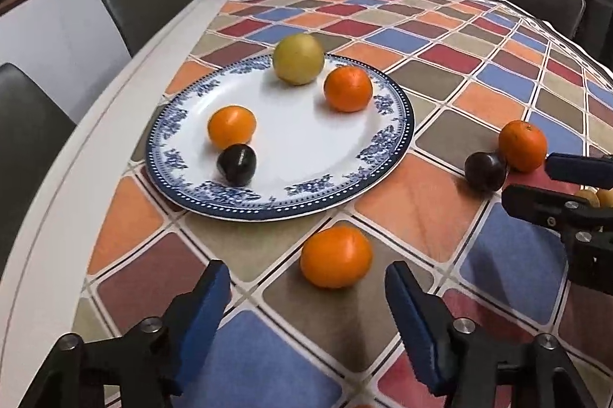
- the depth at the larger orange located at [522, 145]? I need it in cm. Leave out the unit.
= 17.7
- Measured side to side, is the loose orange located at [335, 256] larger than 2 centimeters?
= yes
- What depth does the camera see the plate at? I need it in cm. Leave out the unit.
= 20.2
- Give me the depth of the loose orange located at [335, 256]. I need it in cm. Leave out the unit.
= 13.8
